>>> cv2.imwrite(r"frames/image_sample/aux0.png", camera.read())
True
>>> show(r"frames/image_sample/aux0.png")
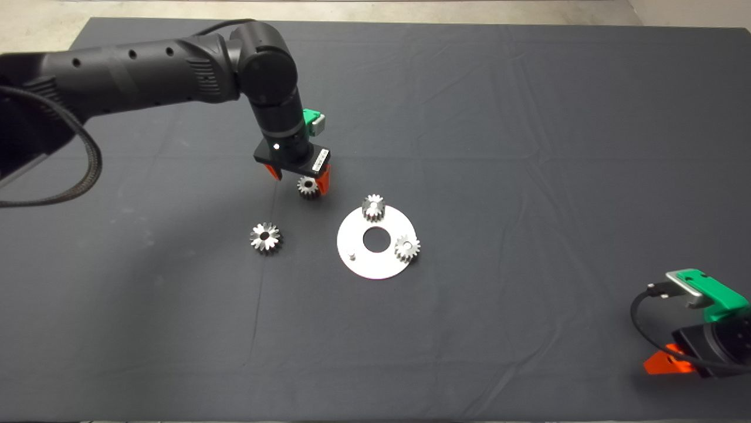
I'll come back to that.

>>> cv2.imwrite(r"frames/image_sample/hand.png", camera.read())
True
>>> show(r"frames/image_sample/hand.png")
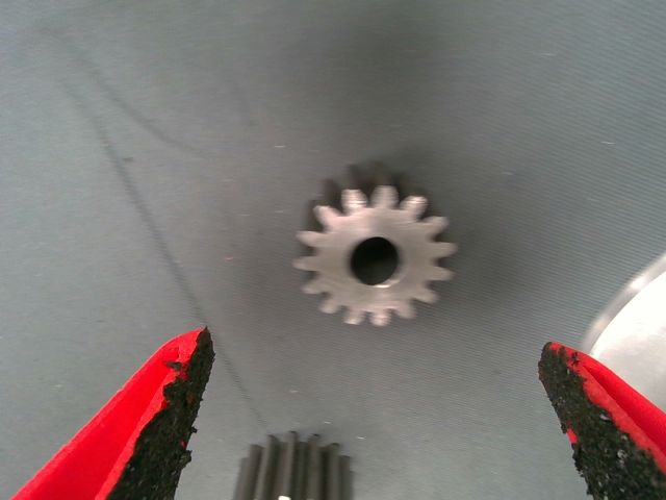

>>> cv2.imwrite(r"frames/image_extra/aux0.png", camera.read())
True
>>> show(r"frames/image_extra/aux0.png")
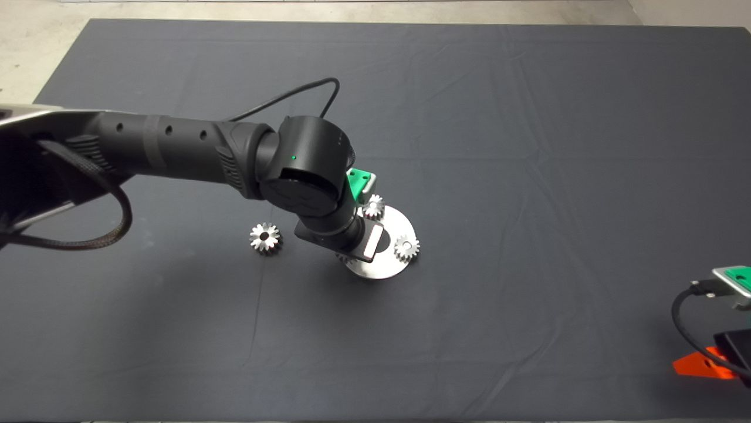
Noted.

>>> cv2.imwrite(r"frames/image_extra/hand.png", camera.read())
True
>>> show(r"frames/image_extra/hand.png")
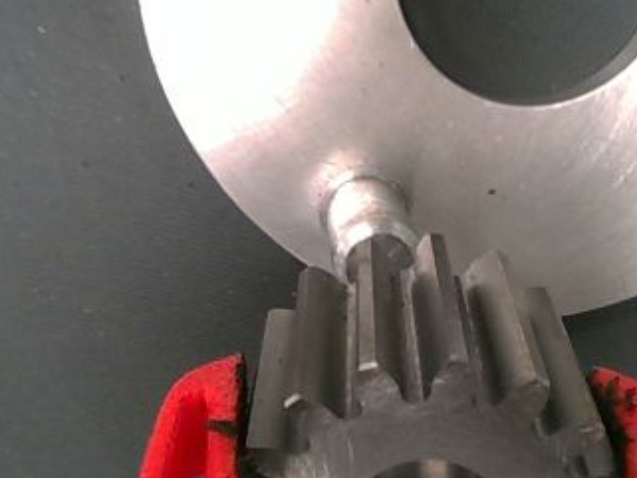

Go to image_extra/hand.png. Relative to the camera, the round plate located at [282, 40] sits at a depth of 14 centimeters.
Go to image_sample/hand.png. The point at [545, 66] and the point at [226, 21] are 9 centimeters apart.
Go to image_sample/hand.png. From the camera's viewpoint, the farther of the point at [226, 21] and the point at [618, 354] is the point at [618, 354].
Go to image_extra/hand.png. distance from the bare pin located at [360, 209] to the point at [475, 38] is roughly 4 centimeters
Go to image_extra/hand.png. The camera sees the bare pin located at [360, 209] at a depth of 13 centimeters.
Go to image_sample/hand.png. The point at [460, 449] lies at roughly 18 centimeters from the camera.
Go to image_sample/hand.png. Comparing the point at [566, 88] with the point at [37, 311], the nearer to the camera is the point at [566, 88].
